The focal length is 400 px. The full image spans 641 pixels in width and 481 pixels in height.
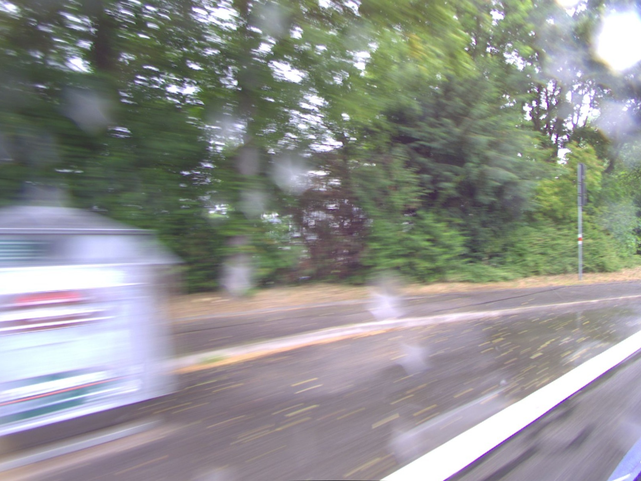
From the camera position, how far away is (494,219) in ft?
36.7

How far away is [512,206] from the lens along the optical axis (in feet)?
37.3

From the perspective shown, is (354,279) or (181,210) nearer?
(181,210)

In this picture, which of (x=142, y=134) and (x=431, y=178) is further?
(x=431, y=178)

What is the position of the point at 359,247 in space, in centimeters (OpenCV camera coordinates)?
(91, 15, 914)

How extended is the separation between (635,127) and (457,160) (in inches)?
434

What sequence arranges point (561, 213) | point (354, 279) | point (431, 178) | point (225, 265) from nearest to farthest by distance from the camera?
point (225, 265), point (354, 279), point (431, 178), point (561, 213)

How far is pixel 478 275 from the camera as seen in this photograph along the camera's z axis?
411 inches

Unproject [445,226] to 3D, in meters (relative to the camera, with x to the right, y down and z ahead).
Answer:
(3.24, -0.36, 10.14)

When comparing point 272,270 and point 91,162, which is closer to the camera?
point 91,162

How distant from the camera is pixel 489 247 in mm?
10973

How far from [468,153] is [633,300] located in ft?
17.3

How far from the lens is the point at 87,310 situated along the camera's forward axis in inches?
241

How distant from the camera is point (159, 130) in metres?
6.42

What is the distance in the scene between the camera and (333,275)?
9316 mm

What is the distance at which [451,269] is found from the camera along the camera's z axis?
10.4 metres

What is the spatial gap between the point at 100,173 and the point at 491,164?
9140 millimetres

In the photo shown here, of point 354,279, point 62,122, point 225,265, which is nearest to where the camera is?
point 62,122

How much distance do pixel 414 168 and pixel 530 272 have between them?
15.8 feet

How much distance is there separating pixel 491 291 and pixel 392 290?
2.54 meters

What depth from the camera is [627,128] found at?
15.9m

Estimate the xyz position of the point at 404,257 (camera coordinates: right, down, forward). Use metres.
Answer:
(1.97, 0.39, 9.23)

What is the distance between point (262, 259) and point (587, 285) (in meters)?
9.18
